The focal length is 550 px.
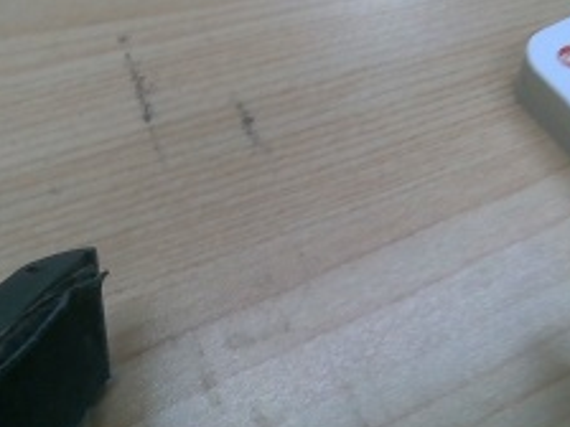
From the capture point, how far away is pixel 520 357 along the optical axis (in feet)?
0.331

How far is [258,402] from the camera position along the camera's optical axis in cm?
9.7

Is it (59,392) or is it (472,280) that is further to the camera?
(472,280)

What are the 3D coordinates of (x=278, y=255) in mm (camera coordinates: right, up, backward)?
(-1, -9, -112)

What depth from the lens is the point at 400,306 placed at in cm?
10.6

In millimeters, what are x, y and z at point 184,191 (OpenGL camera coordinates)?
(-22, 5, -120)

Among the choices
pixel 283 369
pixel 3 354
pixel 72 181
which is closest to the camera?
pixel 3 354

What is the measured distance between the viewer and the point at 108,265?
0.111 meters

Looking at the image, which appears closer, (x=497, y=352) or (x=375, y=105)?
(x=497, y=352)

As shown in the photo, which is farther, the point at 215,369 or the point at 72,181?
the point at 72,181

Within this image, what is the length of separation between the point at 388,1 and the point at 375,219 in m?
0.067

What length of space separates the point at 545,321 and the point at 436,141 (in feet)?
0.151

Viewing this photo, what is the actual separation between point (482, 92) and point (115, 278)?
9.4cm

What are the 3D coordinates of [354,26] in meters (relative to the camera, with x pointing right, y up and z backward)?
(0.018, 0.048, -0.145)

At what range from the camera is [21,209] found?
0.387 feet

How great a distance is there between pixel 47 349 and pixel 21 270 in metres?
0.014

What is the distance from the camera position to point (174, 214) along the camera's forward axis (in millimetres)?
117

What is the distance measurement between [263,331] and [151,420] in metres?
0.025

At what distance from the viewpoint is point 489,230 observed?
11.5cm

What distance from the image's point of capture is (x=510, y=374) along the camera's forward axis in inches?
3.91

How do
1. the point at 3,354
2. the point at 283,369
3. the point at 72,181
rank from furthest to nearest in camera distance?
the point at 72,181
the point at 283,369
the point at 3,354

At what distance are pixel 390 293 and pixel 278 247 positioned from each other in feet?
0.079

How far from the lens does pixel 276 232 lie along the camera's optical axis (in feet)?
0.376
